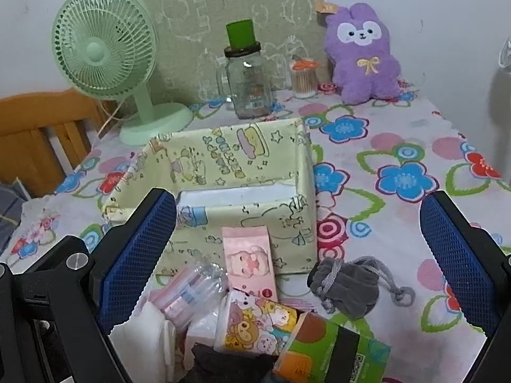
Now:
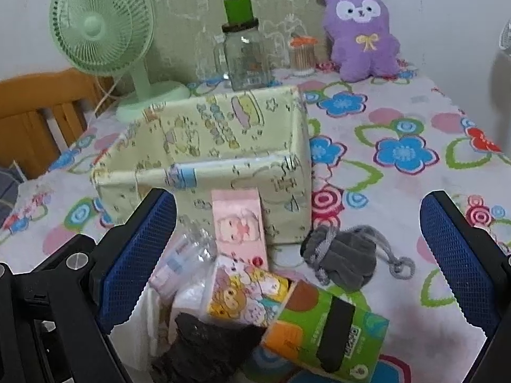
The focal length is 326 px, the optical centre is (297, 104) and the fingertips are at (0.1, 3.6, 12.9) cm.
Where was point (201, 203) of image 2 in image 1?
[211, 239]
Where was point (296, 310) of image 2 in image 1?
[305, 342]
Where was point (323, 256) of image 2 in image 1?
[329, 288]
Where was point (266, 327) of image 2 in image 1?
[277, 356]
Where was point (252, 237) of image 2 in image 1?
[262, 271]
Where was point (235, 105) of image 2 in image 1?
[240, 137]
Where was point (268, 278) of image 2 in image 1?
[278, 310]
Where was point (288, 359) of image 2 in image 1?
out of view
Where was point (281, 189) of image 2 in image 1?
[288, 226]
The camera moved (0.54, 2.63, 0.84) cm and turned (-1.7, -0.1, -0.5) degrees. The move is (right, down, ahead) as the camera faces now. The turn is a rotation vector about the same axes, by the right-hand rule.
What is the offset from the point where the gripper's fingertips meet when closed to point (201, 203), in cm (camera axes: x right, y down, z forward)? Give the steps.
In image 1: (211, 239)
Lens distortion: too large to triangulate
Estimated depth ≈ 26.0 cm
Right of the camera ≈ -8.2 cm
Down from the camera ≈ 8.5 cm
From the fingertips = (right, down, depth) − fingertips = (-8.2, 8.5, 26.0) − (0.1, 3.6, 12.9) = (-8.3, 4.9, 13.1) cm
Between the fingers? no
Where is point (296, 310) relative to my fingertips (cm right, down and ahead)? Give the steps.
In image 1: (305, 342)
Lens distortion: too large to triangulate
Estimated depth ≈ 17.2 cm
Right of the camera ≈ -0.1 cm
Down from the camera ≈ 12.8 cm
From the fingertips = (right, down, depth) − fingertips = (-0.1, 12.8, 17.2) − (0.1, 3.6, 12.9) = (-0.2, 9.2, 4.3) cm
Between the fingers? no
